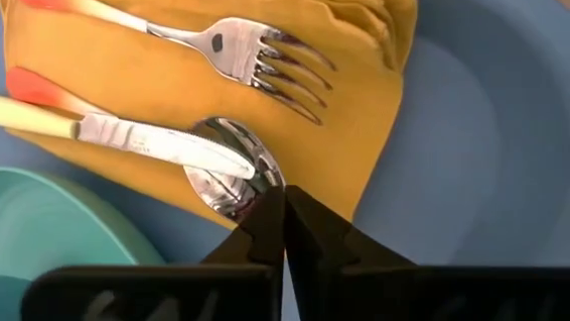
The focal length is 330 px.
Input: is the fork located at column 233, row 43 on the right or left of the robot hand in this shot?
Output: left
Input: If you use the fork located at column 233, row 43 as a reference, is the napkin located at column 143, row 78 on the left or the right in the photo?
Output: left
